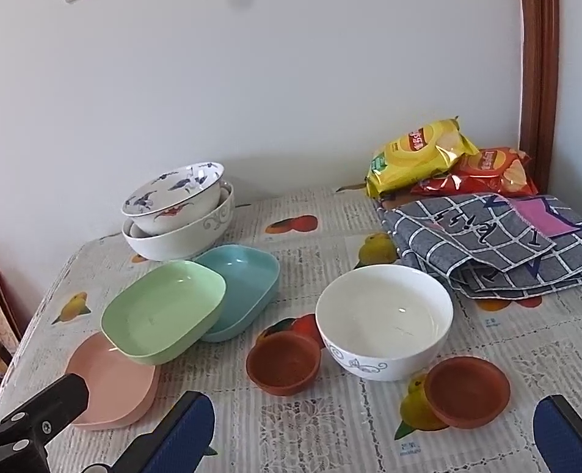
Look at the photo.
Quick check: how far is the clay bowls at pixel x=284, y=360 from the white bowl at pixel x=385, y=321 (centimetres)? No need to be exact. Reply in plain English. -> 11 cm or so.
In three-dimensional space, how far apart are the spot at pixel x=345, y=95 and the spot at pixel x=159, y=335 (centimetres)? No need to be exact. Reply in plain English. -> It's about 50 cm.
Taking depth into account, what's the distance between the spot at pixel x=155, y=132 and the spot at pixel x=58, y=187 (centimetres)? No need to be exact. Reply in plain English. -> approx 26 cm
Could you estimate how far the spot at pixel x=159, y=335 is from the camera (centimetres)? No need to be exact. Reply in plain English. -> The spot at pixel x=159, y=335 sits about 40 cm away.
